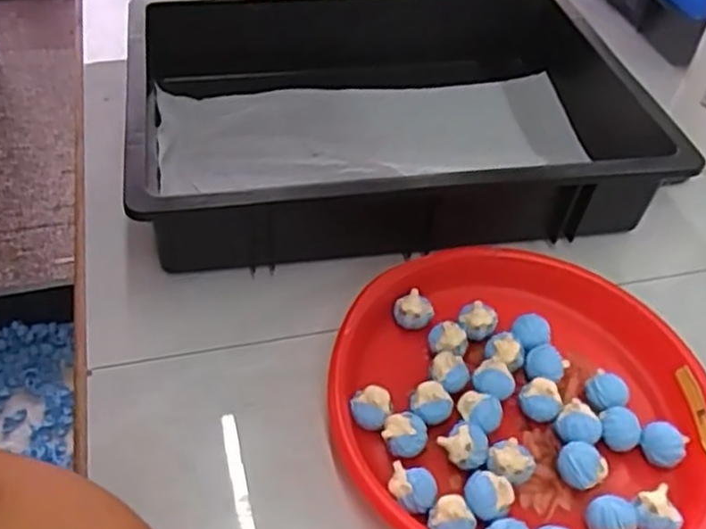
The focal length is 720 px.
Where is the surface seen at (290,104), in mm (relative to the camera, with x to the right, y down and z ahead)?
(-63, -160, 706)

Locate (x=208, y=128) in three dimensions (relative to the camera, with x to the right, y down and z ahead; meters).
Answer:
(-0.139, -0.131, 0.674)

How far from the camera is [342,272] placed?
0.588 meters

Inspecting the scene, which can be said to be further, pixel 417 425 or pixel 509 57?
pixel 509 57

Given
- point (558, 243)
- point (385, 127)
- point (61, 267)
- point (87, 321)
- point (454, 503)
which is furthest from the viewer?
point (61, 267)

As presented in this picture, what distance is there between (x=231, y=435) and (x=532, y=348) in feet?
0.719

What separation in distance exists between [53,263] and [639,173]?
121.6 cm

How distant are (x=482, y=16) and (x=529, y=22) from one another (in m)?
0.051

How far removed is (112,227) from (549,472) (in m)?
0.381

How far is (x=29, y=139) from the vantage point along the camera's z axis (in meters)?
1.689

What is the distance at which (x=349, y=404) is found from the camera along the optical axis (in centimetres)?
48.9

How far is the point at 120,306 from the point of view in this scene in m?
0.547

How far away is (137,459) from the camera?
46.7cm

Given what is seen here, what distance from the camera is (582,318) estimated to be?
55.4cm

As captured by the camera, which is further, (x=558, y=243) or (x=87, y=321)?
(x=558, y=243)

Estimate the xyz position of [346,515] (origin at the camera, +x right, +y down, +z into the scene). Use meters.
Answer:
(-0.005, 0.152, 0.454)

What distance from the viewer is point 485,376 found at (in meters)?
0.506

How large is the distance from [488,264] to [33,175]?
135.2cm

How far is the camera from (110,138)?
26.22 inches

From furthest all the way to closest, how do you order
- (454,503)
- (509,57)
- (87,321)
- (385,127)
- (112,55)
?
(112,55) > (509,57) > (385,127) > (87,321) > (454,503)

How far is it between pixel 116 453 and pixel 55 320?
939 mm

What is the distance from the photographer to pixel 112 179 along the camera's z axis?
24.89 inches
